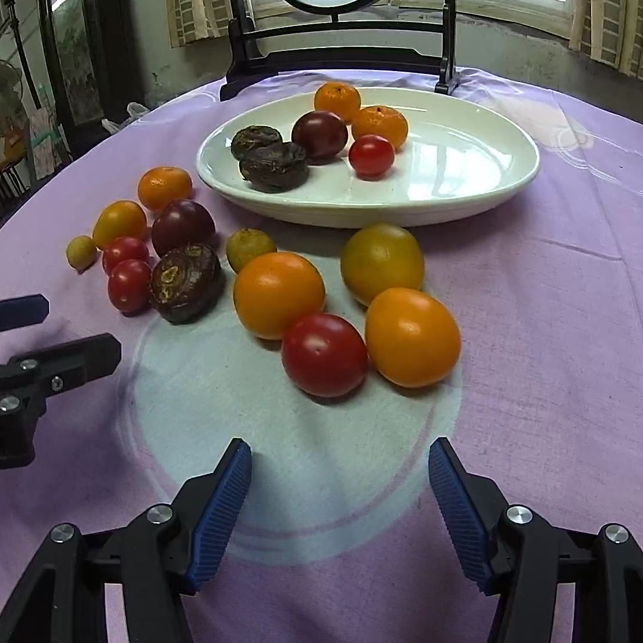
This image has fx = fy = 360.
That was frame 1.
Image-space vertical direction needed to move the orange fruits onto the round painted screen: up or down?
up
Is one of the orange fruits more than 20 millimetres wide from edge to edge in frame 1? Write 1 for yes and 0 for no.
1
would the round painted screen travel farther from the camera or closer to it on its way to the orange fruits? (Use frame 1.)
closer
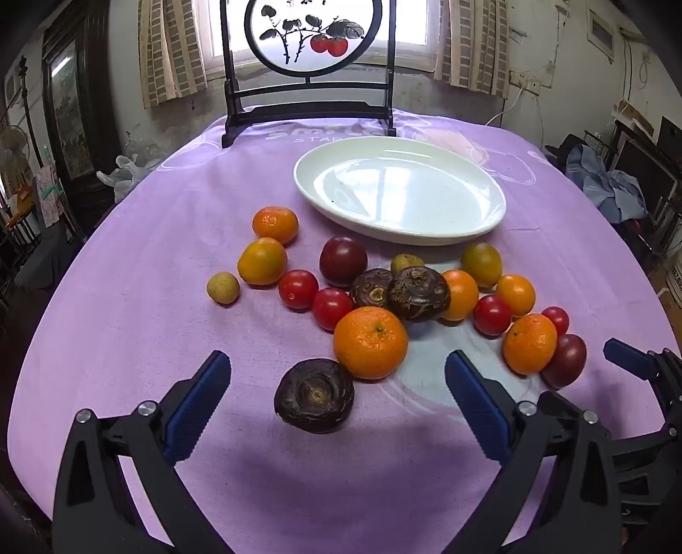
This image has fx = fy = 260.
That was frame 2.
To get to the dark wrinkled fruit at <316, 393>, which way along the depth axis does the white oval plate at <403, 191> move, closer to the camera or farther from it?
closer
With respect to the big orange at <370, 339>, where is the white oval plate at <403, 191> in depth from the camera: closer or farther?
farther
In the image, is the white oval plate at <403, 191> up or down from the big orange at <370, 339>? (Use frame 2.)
up
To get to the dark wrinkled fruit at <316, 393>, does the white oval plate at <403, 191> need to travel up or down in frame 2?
down
